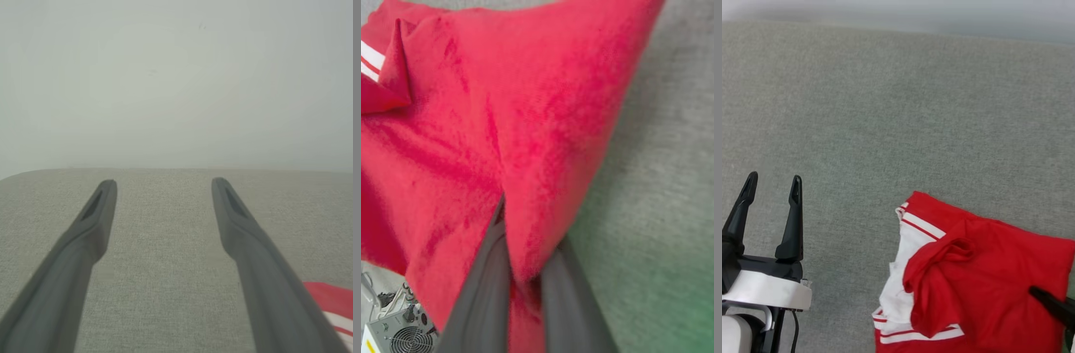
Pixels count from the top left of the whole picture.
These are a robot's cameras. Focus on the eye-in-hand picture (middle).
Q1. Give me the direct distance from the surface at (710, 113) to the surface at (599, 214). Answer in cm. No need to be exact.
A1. I get 5 centimeters.

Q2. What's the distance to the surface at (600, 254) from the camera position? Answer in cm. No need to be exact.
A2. That's 10 centimeters.

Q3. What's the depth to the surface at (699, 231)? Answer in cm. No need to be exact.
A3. Close to 8 centimeters.

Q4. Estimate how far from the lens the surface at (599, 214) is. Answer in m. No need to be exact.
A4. The surface at (599, 214) sits about 0.10 meters away.

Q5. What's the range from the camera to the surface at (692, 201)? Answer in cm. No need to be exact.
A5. Roughly 8 centimeters.

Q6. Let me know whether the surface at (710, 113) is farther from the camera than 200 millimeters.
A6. Nope.

